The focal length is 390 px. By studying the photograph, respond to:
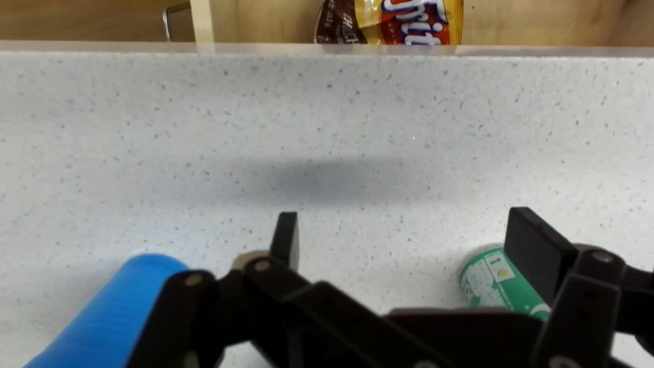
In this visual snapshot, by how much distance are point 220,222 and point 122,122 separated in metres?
0.088

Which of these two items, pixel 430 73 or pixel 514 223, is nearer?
pixel 514 223

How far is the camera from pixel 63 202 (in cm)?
26.0

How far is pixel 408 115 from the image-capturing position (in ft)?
0.756

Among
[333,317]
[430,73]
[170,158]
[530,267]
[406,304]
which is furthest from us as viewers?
[406,304]

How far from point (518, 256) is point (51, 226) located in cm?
28.9

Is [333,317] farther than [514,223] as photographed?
No

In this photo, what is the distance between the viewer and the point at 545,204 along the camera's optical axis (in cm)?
26.2

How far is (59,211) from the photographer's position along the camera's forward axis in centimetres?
26.3

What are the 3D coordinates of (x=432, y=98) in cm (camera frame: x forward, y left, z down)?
(22.6, -6.1, -5.0)

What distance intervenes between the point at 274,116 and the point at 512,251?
0.146 m

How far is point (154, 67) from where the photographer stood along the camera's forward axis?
0.711 feet

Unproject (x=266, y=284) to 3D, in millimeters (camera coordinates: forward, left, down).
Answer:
(103, 16, 26)

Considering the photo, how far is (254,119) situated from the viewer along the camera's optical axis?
231 millimetres

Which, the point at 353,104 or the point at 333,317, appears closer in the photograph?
the point at 333,317

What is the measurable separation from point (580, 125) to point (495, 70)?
0.068m

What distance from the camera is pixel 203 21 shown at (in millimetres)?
264

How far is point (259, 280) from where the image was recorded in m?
0.105

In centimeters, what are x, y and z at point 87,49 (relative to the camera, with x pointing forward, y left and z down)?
(21.7, 13.3, -7.5)

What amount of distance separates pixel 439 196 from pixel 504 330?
17.6 cm

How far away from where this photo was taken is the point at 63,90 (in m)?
0.223

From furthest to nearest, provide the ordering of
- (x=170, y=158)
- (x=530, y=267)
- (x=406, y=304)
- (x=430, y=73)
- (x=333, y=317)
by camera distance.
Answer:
(x=406, y=304) > (x=170, y=158) > (x=430, y=73) > (x=530, y=267) > (x=333, y=317)

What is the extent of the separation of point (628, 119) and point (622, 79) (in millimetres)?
27
